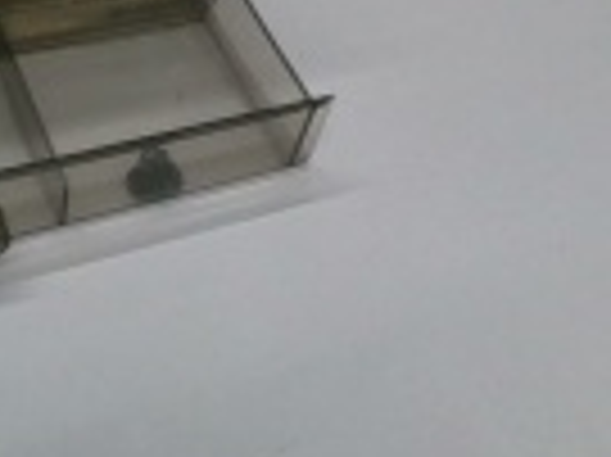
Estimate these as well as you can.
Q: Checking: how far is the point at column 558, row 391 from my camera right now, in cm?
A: 27.3 cm
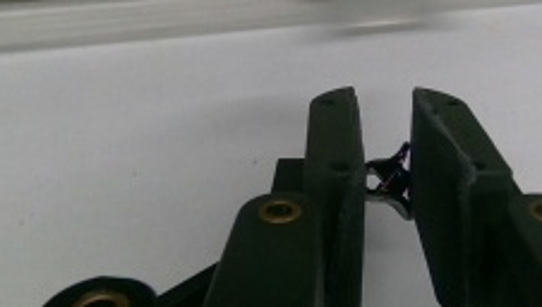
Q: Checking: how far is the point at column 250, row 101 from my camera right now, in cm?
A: 13.2 cm
